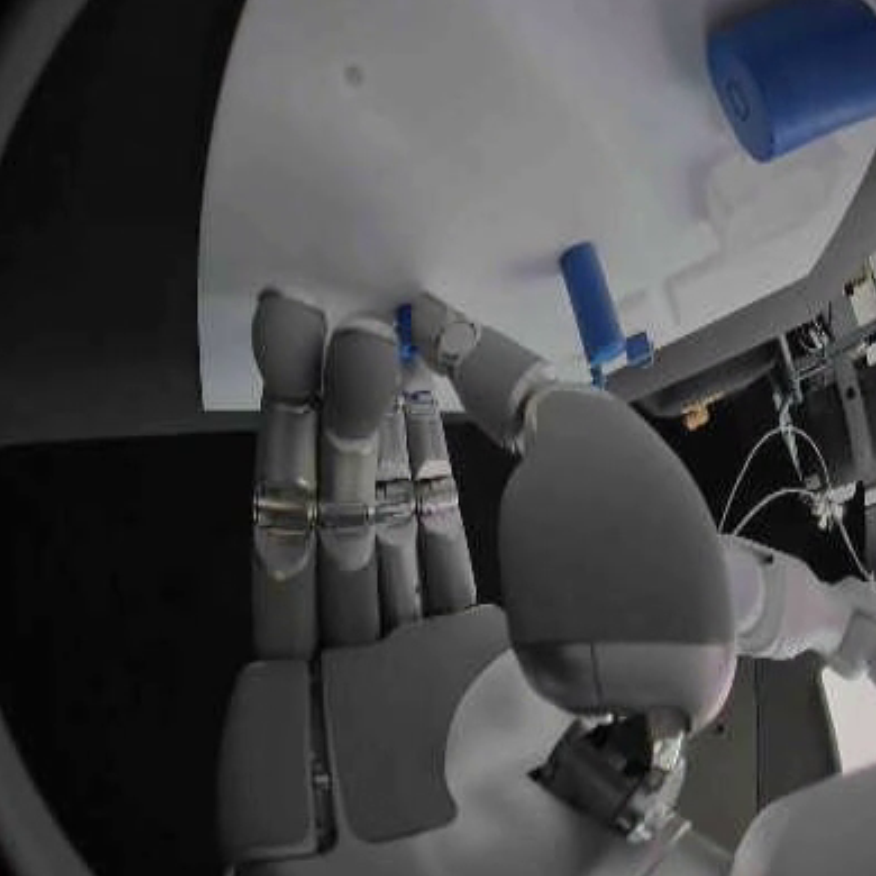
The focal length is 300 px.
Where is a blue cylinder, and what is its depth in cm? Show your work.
Position in the image: (585, 279)
Opposite edges: (575, 245), (608, 359)
Apparent size = sqrt((608 - 575)**2 + (359 - 245)**2) = 119 px
Real size ~ 4.4 cm
Distance from the camera = focal length * real size / apparent size = 300 * 4.4 / 119 = 11.1 cm
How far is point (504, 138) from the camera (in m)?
0.075
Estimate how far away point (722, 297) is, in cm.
20.1
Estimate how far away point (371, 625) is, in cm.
8.2
